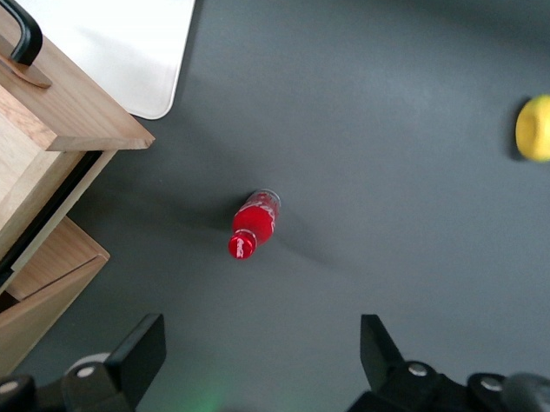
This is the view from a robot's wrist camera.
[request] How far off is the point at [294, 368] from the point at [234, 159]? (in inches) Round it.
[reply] roughly 15 inches
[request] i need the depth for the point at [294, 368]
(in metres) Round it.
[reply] roughly 0.61 metres
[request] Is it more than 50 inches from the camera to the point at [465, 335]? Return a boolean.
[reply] false
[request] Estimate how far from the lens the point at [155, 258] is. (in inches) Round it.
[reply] roughly 23 inches
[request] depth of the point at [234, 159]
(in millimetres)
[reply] roughly 524 millimetres
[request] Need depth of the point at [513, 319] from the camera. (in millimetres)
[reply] roughly 545 millimetres
